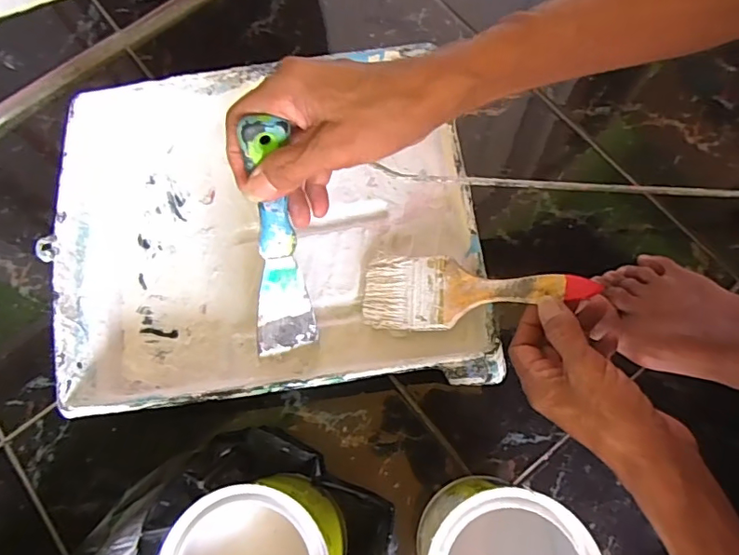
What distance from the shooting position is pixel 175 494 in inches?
16.65

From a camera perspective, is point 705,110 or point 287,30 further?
point 287,30

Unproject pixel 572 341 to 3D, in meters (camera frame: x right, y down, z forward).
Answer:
(0.131, 0.041, 0.341)

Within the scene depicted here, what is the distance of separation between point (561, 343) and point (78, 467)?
407mm

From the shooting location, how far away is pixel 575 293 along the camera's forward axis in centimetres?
37.2

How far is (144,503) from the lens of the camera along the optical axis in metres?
0.39

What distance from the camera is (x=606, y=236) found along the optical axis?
0.50 meters

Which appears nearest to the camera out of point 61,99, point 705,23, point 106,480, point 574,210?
point 705,23

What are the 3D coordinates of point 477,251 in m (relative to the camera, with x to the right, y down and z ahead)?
(0.086, -0.020, 0.421)

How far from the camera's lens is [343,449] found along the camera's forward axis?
0.45 m

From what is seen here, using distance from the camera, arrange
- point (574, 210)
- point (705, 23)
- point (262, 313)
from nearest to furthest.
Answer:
point (705, 23), point (262, 313), point (574, 210)

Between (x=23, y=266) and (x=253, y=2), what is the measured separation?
0.37 meters

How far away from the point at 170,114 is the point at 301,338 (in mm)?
257

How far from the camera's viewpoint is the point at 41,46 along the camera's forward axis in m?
0.57

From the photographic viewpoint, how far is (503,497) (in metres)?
0.32

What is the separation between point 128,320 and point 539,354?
36.0 cm

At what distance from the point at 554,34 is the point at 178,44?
0.44m

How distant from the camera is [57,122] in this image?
0.56m

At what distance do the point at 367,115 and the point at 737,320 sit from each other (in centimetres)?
34.1

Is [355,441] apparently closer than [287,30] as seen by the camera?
Yes

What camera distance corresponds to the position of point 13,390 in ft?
1.57

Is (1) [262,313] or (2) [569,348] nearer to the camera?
(2) [569,348]

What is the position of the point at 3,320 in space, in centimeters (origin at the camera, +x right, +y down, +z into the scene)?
(-34.5, 4.1, 49.8)
